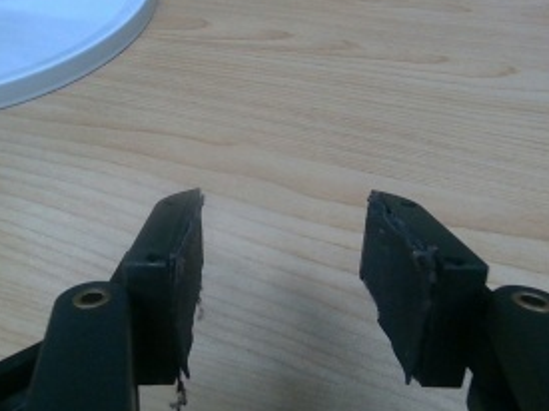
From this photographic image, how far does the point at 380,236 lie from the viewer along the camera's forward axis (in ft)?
0.31

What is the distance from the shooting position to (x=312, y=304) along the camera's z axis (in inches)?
5.61

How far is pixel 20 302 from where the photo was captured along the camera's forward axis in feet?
0.45

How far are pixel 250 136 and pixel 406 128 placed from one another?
6.9cm

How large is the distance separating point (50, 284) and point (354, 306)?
10.2cm

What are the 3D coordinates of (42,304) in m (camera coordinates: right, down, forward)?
(-0.076, 0.033, 0.137)

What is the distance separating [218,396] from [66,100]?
158 mm

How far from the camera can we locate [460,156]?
18.8cm

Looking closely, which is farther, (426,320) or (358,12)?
(358,12)

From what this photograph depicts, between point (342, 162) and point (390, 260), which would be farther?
point (342, 162)

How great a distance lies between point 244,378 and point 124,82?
0.514ft

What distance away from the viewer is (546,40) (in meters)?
0.25

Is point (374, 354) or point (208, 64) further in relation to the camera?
point (208, 64)

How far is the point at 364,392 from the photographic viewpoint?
126mm

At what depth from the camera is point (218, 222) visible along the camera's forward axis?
0.16 metres

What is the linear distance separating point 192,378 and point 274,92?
138 millimetres

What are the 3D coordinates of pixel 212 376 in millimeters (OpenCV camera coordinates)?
(-18, 50, 126)

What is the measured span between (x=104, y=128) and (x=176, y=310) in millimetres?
141

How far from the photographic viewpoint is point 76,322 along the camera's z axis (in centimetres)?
6.3

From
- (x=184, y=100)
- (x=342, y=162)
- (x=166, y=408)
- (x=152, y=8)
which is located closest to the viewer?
(x=166, y=408)

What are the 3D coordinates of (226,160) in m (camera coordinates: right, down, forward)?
(-0.020, -0.019, 0.181)

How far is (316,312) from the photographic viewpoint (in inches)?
5.53

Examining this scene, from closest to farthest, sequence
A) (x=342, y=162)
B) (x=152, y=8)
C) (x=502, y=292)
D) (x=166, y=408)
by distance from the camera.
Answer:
(x=502, y=292)
(x=166, y=408)
(x=342, y=162)
(x=152, y=8)
